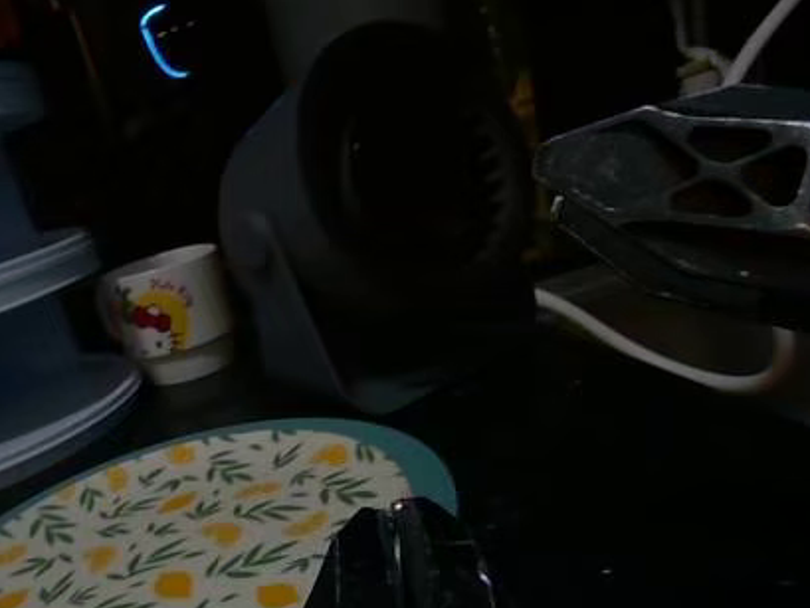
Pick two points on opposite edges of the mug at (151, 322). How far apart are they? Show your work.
Real size ~ 8.6 cm
Edges: (109, 333), (226, 303)
Apparent size = sqrt((226 - 109)**2 + (333 - 303)**2) = 121 px
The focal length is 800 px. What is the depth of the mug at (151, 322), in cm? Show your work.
Depth = focal length * real size / apparent size = 800 * 8.6 / 121 = 56.9 cm
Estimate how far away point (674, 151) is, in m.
0.130
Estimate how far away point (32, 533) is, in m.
0.354
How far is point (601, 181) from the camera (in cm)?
13.8
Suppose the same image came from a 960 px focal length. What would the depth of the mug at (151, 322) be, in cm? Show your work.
Depth = focal length * real size / apparent size = 960 * 8.6 / 121 = 68.2 cm
